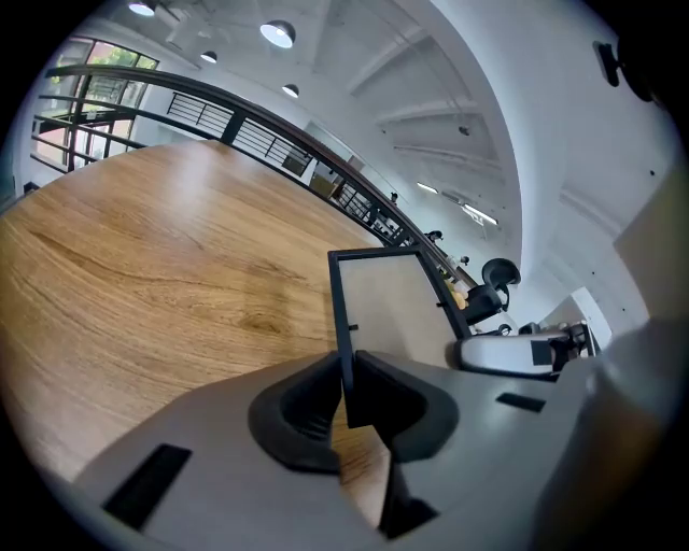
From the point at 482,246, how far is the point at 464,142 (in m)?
2.963

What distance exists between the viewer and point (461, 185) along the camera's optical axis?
389.0 cm

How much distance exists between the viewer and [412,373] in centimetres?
7.0

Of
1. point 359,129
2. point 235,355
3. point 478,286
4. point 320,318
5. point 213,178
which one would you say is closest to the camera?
point 235,355

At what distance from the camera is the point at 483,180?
2962 mm

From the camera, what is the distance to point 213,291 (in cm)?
13.0

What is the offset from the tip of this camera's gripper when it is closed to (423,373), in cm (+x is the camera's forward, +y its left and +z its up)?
(-4.1, -3.2, 0.3)

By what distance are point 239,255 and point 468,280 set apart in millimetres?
5526

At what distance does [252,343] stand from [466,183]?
5.623 m

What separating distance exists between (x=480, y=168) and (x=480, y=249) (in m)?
2.330

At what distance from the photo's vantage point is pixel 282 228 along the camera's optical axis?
0.996 feet

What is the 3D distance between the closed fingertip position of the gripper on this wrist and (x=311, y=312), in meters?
0.102

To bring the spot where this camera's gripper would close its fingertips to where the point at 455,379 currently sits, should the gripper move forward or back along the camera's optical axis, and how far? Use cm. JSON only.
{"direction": "back", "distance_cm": 5.3}

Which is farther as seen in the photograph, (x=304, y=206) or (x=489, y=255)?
(x=489, y=255)

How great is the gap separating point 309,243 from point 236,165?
0.385 meters

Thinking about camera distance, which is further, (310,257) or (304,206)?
(304,206)

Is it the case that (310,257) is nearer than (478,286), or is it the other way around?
(310,257)

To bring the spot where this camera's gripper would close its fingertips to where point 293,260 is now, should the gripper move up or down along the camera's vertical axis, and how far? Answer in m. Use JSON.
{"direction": "up", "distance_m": 0.073}

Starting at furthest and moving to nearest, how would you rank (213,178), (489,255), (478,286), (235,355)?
(489,255) > (478,286) > (213,178) > (235,355)

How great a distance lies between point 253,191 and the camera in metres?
0.340

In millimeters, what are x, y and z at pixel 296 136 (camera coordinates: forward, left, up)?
(624, 230, 660)

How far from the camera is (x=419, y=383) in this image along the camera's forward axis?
62mm

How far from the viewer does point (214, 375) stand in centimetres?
8.6

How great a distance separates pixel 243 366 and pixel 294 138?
91.3 cm

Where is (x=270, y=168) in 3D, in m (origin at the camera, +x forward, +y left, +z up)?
(0.615, 0.330, 0.471)

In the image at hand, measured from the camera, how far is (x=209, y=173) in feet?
0.860

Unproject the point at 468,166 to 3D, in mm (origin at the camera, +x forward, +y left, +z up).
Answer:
(3023, -3106, 2687)
